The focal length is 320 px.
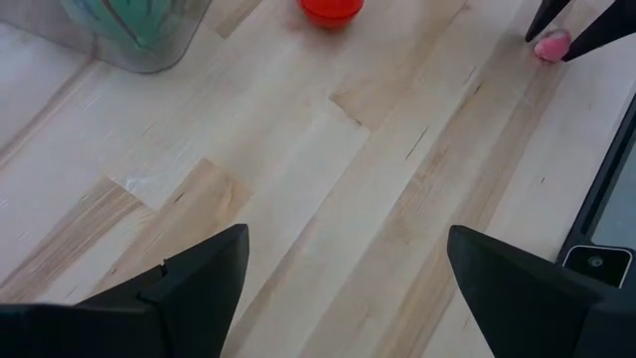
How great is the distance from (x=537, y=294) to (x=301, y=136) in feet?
0.633

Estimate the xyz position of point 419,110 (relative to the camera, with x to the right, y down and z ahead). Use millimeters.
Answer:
(81, -59, 263)

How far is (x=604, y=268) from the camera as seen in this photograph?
0.231 m

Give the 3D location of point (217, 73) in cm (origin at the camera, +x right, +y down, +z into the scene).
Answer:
(-7.7, -8.1, 23.7)

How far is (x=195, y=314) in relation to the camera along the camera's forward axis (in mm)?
70

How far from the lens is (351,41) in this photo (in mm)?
261

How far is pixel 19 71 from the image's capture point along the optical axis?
0.213m

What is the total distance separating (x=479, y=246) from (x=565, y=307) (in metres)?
0.028

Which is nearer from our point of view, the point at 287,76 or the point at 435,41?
the point at 287,76

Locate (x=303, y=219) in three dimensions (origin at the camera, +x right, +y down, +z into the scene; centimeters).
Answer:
(-1.2, 2.7, 23.4)

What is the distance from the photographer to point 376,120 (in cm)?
25.5

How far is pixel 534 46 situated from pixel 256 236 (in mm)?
301

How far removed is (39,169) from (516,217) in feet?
1.158

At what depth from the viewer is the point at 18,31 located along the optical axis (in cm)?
21.6

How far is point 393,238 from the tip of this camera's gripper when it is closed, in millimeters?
143

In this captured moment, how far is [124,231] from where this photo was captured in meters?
0.211

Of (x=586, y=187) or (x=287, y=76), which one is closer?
(x=287, y=76)

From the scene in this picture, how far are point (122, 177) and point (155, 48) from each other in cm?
9.0

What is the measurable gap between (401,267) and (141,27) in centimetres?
23.6

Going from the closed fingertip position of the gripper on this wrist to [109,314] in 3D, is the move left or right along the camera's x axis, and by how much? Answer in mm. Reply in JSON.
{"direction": "left", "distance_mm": 40}

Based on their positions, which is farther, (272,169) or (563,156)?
(563,156)

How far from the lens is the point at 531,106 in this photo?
0.285 meters

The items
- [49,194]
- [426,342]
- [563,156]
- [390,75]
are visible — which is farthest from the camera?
[563,156]

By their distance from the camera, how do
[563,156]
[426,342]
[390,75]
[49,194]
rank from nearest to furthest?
[49,194], [426,342], [390,75], [563,156]

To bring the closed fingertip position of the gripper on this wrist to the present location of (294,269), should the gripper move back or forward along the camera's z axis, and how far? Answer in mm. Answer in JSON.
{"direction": "forward", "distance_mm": 118}

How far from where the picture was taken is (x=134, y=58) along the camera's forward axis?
222mm

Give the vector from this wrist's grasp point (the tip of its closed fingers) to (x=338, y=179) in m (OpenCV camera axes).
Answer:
(0.003, -0.021, 0.133)
